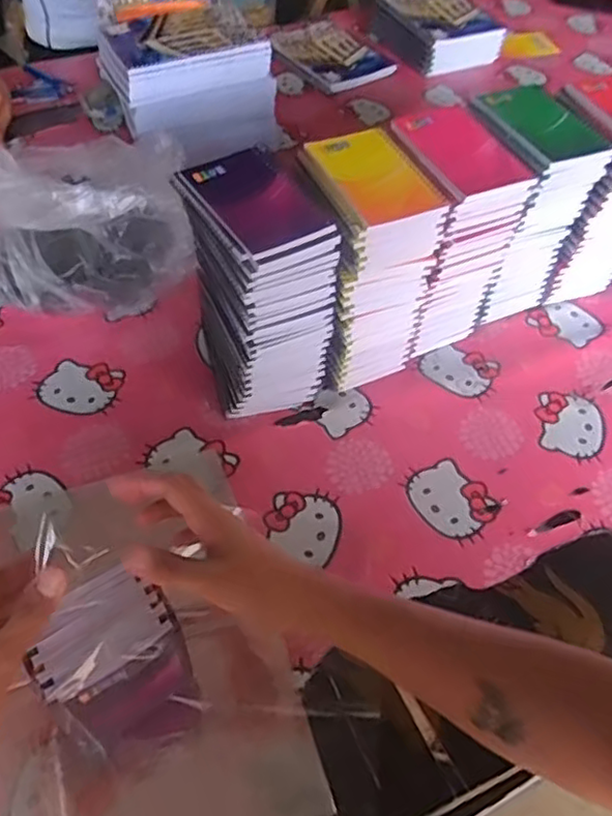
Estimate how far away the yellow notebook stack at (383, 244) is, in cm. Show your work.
Endpoints: (366, 129), (402, 369)
Real size ≈ 24.8 cm
Size in the image = √((402 - 366)² + (369 - 129)²) = 243 px
Focal length ≈ 670 px
Depth = focal length · real size / size in the image = 670 · 24.8 / 243 = 68.4 cm
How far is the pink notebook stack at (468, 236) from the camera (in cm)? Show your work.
Endpoints: (443, 106), (464, 337)
Real size ≈ 24.6 cm
Size in the image = √((464 - 443)² + (337 - 106)²) = 232 px
Depth = focal length · real size / size in the image = 670 · 24.6 / 232 = 71.0 cm
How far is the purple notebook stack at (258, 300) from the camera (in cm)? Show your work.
Endpoints: (248, 150), (293, 409)
Real size ≈ 25.8 cm
Size in the image = √((293 - 248)² + (409 - 150)²) = 263 px
Depth = focal length · real size / size in the image = 670 · 25.8 / 263 = 65.7 cm
